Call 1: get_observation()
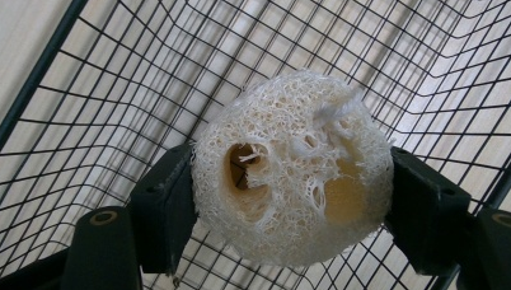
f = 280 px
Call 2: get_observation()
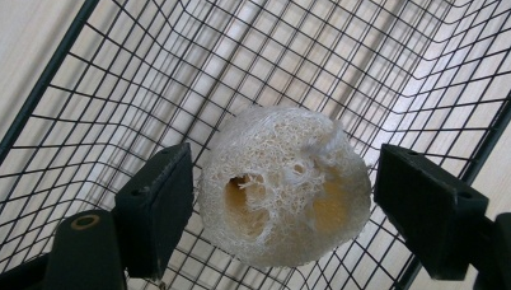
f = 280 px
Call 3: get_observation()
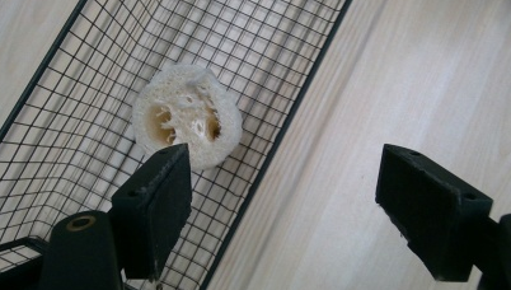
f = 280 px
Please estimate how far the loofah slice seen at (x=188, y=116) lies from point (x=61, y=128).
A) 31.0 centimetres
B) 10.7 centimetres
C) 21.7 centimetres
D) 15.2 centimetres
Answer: D
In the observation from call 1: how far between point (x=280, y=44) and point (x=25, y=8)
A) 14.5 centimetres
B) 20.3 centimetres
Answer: A
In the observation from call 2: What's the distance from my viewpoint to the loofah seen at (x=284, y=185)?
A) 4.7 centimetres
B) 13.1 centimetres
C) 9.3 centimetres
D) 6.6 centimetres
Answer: C
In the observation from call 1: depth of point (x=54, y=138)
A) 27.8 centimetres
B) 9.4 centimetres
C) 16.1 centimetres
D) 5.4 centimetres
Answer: C
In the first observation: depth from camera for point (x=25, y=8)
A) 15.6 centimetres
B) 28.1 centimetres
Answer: A
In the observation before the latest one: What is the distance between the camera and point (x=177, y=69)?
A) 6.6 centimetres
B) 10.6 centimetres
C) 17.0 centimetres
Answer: C
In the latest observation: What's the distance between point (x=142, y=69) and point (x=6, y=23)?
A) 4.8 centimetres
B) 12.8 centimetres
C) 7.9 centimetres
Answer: B
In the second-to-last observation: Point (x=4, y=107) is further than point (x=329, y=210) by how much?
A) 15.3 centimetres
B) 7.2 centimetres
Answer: B
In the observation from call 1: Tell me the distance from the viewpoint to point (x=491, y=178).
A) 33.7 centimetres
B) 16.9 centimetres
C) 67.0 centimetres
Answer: B
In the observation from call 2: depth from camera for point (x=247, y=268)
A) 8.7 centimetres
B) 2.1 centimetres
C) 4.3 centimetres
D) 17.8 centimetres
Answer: D
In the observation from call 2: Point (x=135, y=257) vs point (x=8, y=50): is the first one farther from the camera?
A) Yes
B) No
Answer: B
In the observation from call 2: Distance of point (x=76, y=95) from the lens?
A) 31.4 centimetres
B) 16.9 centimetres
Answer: B
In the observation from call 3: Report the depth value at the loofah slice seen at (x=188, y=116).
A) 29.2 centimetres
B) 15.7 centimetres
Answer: B
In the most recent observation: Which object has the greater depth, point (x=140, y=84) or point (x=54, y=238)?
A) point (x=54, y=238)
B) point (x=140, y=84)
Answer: B
